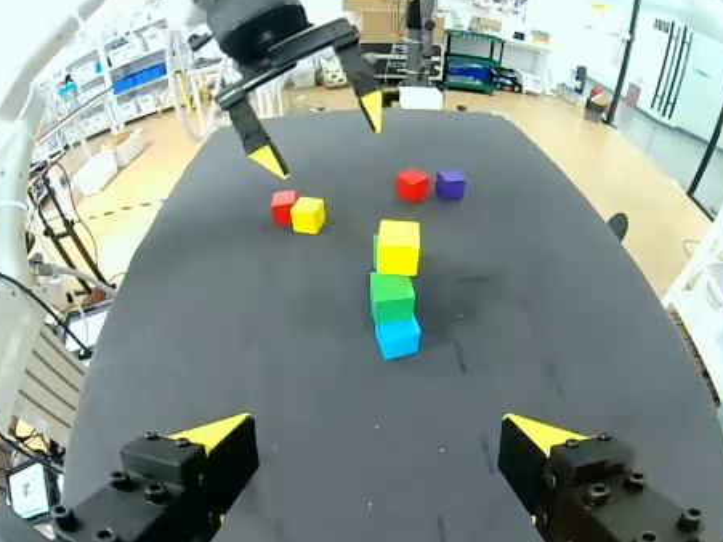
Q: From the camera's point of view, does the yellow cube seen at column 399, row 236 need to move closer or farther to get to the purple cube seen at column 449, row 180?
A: Farther.
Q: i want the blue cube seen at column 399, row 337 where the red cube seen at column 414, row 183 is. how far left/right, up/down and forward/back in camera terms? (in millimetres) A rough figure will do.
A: 23 millimetres to the right, 177 millimetres up, 148 millimetres forward.
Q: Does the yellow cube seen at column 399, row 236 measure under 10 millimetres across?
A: No.
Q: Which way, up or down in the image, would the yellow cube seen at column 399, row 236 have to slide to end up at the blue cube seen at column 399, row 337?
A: Down.
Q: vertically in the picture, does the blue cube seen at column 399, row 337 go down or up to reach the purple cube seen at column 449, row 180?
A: Up.
